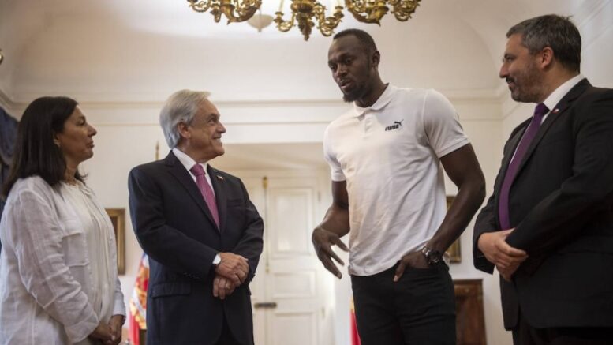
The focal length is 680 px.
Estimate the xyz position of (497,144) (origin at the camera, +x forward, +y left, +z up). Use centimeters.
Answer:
(634, -178, 26)

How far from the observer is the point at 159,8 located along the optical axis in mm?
5688

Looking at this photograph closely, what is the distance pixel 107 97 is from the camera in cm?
624

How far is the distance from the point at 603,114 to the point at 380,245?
79cm

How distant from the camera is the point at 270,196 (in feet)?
23.7

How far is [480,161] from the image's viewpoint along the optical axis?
6293 mm

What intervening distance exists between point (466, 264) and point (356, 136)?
4.13 m

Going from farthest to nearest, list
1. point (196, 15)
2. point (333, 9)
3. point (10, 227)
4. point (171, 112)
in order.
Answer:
point (196, 15) > point (333, 9) > point (171, 112) > point (10, 227)

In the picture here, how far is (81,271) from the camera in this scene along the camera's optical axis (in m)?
2.21

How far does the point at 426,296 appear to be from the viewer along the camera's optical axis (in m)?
2.10

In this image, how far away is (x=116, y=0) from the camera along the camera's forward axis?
5590 mm

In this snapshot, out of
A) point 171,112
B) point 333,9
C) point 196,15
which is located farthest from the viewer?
point 196,15

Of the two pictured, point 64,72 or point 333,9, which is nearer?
point 333,9

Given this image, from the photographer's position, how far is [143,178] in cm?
237

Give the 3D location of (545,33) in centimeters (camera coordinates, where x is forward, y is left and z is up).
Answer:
(204, -72, 42)

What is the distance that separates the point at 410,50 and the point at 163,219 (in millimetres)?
4408

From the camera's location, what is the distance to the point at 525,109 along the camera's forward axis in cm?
570

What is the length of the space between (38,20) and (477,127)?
13.3ft

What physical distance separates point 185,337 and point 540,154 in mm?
1251

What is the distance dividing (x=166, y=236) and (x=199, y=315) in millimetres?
282

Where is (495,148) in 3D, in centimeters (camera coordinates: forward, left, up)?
(634, -176, 23)

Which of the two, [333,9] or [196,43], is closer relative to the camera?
[333,9]

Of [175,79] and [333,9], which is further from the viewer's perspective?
[175,79]
